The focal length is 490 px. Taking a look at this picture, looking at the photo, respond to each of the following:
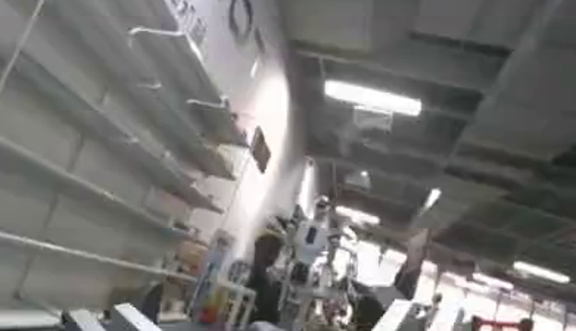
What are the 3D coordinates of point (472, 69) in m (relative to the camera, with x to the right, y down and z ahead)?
(2.087, -1.090, 5.853)

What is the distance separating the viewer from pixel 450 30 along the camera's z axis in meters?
5.421

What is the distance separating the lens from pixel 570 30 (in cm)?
399.1

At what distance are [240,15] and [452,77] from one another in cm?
275.5

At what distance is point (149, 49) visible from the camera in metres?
2.830

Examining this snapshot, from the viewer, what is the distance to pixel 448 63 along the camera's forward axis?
5.937 meters

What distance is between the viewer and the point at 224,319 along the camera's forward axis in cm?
574.2

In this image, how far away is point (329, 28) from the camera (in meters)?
5.770

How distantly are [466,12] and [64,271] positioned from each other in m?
4.441

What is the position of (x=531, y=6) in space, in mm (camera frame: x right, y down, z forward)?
(2196, -1444, 4714)

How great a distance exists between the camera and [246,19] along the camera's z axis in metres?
4.653

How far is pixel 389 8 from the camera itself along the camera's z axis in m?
5.184

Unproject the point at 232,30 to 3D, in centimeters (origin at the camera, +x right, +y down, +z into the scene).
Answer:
(-51.0, -121.2, 437.9)

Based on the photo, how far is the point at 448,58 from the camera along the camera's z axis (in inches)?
233.98
